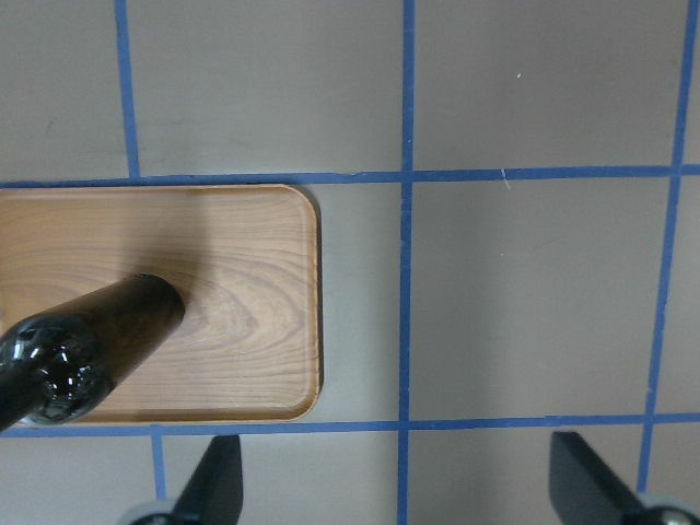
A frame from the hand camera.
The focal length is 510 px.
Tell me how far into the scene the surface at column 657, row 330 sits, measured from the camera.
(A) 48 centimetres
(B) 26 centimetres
A
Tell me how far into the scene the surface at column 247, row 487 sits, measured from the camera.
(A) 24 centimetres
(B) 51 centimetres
B
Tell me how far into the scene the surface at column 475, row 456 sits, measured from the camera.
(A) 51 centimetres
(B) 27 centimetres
A
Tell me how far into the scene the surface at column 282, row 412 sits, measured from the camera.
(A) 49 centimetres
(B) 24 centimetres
A
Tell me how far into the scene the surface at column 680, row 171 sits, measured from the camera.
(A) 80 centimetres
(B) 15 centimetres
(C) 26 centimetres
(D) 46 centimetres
D
